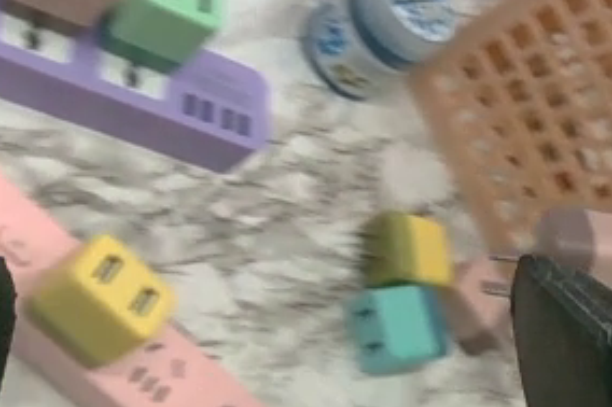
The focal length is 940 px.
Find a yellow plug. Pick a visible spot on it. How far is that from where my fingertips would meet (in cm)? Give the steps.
Where the fingertips would meet: pixel (262, 276), depth ≈ 14.9 cm
Yellow plug: pixel (100, 304), depth ≈ 33.3 cm
Forward = object depth − fingertip depth = 33.3 − 14.9 = 18.4 cm
Right of the fingertips ≈ -6.7 cm
Down from the fingertips ≈ 3.3 cm
Straight-line distance = √(forward² + right² + down²) = √(18.4² + (-6.7)² + 3.3²) = 19.9 cm
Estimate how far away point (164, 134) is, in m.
0.454
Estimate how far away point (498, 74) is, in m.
0.577
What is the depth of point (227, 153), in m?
0.472
